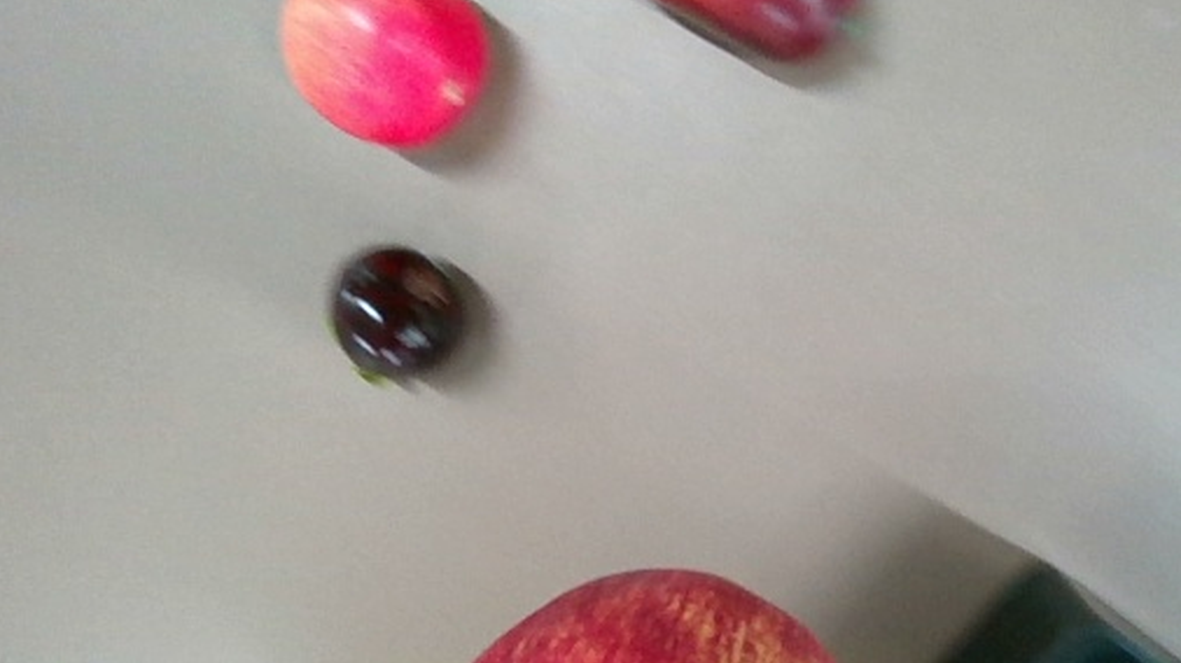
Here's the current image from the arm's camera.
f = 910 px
Operator: what is distance of the red apple to the camera
Measure in centimeters. Tell me briefly.
Robot: Estimated at 34.8 centimeters.
Operator: How wide is the small dark round fruit, so I know how far to open the claw in centimeters? Answer in a sentence.
Robot: That'd be about 5.5 centimeters.
Operator: Not the pixel distance, the real one: how far is the small dark round fruit at pixel (400, 311) from the red apple at pixel (379, 45) in centimeters? Tell me briefly.
Robot: Around 10.6 centimeters, point to point.
